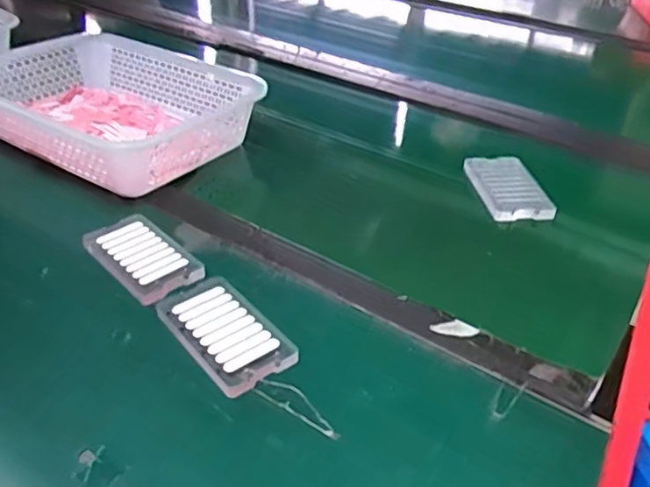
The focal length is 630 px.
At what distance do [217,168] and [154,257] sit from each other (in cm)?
23.7

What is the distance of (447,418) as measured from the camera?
1.614 ft

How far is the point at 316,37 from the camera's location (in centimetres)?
147.3

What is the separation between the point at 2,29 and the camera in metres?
0.975

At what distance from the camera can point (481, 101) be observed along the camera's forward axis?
0.982 meters

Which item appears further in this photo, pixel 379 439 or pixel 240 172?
pixel 240 172

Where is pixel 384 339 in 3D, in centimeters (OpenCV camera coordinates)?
(5.0, 8.2, 54.3)

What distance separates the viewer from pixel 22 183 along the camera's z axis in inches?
28.54

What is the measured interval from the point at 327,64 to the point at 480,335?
66.0 cm

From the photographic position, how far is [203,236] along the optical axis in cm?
66.9

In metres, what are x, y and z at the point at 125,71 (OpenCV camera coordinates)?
(-0.295, -0.255, 0.924)

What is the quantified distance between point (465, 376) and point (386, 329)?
77 mm

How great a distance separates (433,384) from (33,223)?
485mm

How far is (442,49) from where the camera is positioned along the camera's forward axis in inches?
54.82

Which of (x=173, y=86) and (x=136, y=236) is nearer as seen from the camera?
(x=136, y=236)

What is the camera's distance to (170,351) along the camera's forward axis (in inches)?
20.28

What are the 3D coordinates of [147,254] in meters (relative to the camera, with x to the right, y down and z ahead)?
(-0.172, 0.011, 0.606)

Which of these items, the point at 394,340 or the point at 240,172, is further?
the point at 240,172

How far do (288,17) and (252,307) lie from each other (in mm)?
1071

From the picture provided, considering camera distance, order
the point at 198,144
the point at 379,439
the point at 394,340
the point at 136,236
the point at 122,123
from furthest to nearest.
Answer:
1. the point at 122,123
2. the point at 198,144
3. the point at 136,236
4. the point at 394,340
5. the point at 379,439

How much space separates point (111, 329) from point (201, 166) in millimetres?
295

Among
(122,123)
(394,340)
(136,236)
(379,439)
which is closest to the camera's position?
(379,439)

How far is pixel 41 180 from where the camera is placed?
2.377 feet
